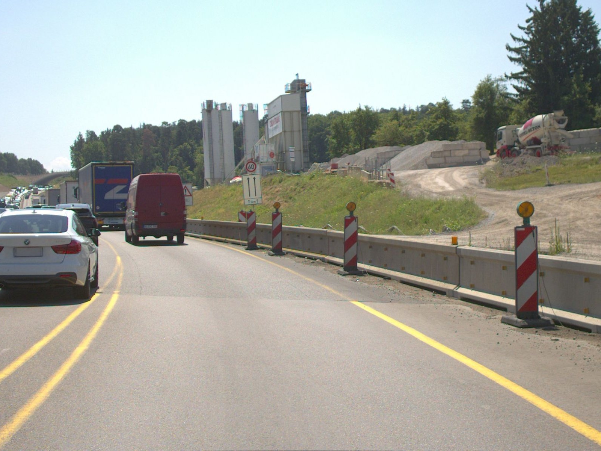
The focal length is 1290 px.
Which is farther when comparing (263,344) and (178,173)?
(178,173)

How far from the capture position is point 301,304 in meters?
19.4

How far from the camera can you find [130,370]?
39.5 ft

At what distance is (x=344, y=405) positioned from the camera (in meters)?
9.83

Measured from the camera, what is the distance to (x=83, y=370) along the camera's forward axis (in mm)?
12108

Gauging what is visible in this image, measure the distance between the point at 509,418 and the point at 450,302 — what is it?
1026 centimetres

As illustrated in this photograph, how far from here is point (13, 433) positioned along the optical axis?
8753 millimetres

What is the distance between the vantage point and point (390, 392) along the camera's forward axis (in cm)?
1053

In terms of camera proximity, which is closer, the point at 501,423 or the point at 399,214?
the point at 501,423

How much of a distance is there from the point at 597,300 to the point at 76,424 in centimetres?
747

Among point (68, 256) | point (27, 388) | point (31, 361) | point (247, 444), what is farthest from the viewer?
point (68, 256)

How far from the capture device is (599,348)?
1326 centimetres

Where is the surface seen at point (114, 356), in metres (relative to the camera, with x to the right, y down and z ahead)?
(-1.89, 1.33, 13.12)

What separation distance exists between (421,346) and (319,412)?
445 cm

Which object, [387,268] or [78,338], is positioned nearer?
[78,338]

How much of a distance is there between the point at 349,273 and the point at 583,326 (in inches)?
469

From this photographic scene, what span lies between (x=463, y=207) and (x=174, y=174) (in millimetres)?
19317

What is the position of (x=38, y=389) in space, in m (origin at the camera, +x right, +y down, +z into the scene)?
(-2.25, 1.40, 11.04)

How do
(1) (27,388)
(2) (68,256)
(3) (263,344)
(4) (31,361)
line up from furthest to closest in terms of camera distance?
(2) (68,256)
(3) (263,344)
(4) (31,361)
(1) (27,388)

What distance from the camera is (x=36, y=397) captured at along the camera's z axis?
34.0 feet

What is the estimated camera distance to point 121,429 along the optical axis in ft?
29.0

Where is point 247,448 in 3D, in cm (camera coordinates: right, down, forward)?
(-34, 140, 816)

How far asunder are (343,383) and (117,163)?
219 feet
